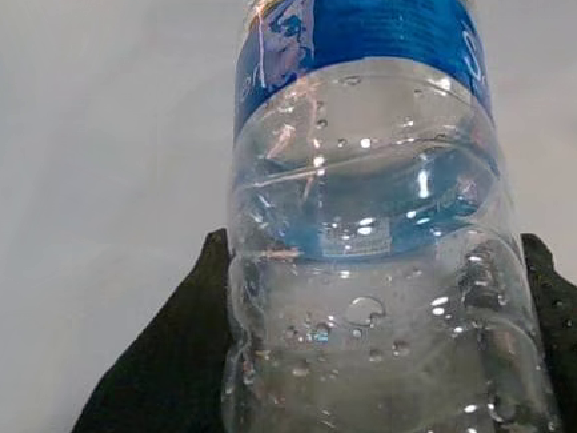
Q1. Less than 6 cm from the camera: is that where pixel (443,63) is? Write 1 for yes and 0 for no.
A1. 0

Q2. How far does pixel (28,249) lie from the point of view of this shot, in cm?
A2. 13.9 cm

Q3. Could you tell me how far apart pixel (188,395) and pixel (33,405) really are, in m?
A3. 0.065 m

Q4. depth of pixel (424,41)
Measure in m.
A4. 0.091 m

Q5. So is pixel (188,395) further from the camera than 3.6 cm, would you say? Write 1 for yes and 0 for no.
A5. 1

